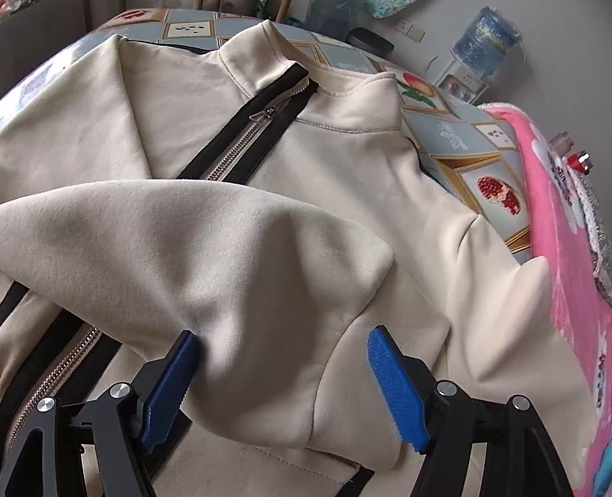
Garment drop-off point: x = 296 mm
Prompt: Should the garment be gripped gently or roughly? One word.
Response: Gently

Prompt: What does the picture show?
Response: A gripper with blue pads is over a cream garment with black-trimmed zips, lying on a table with a fruit-patterned cover, with a pink fabric and a water bottle in the background.

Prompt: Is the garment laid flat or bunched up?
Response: Partly bunched and folded over

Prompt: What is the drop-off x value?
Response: The drop-off x value is 296 mm.

Prompt: Quick one: depth of point column 134, row 52, in millimetres? Format: JSON
Response: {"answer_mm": 204}

